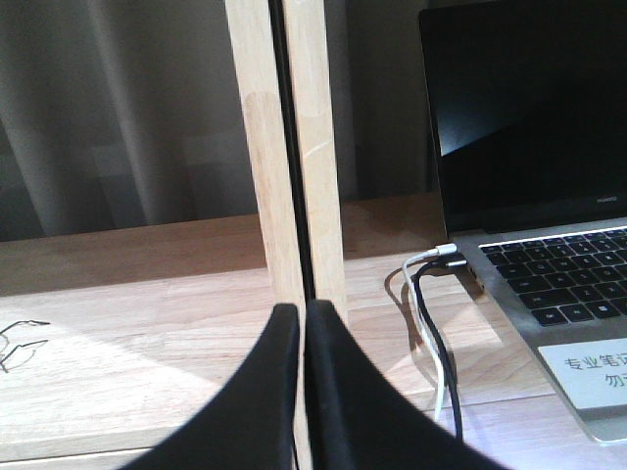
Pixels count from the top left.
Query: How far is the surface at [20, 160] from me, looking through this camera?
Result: 0.591 m
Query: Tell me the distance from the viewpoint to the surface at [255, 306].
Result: 0.402 m
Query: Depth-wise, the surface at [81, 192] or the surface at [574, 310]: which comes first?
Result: the surface at [574, 310]
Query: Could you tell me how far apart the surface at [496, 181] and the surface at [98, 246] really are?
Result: 0.422 m
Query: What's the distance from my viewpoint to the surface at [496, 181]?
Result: 0.454 m
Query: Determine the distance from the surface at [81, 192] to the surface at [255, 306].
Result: 0.349 m
